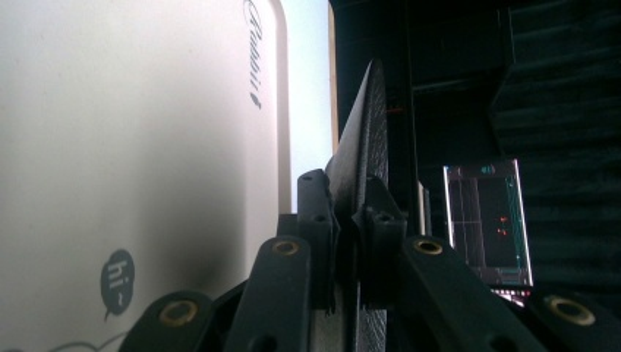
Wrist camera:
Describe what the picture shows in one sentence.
A black gripper holds a dark, pointed object next to a pale tray with printed lettering, while a screen glows in the dark area to the right.
distance camera the surface at (576, 93)
Spell it out.
one hundred sixty-four centimetres
Are the camera and the surface at (365, 263) less than 10 centimetres apart?
yes
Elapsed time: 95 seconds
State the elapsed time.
95 seconds
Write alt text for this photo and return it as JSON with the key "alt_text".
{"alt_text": "Black gripper jaws holding a dark pointed object beside a pale tray, with a lit screen in the dark background"}
From where the camera stands, is the surface at (382, 244) or the surface at (274, 71) closer?
the surface at (382, 244)
Tell me which of the tray seen at (148, 147) and the surface at (73, 132) is more distant from the lens.
the tray seen at (148, 147)
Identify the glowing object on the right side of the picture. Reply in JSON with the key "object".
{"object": "screen"}
